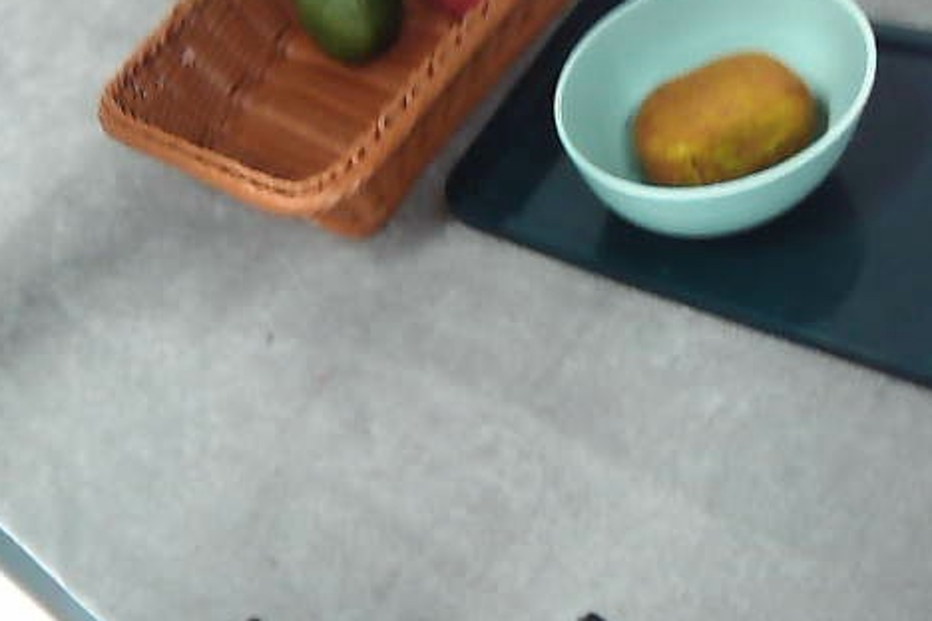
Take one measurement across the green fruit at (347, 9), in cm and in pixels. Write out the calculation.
True span ≈ 5.5 cm
Edge pixels: (297, 9), (399, 9)
Apparent span = 399 − 297 = 102 px
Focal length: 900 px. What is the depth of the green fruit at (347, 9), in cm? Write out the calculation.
Distance = focal length × true span ÷ apparent span = 900 × 5.5 ÷ 102 = 48.5 cm
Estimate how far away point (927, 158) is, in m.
0.366
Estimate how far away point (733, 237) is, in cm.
38.0
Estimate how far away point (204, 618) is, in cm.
38.7
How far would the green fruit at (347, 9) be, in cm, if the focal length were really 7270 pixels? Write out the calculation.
Distance = focal length × true span ÷ apparent span = 7270 × 5.5 ÷ 102 = 392.0 cm
